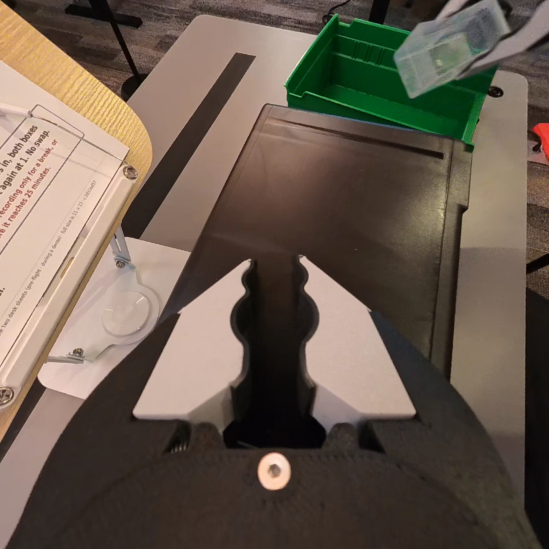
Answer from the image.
the point at column 541, row 350 observed depth (mm): 356
camera depth of the point at column 135, row 30 (mm): 1887
line length the point at column 383, row 152 to the point at column 541, row 350 (mm): 382
farther item, the point at column 334, row 53 vs the point at column 383, row 152: point at column 334, row 53
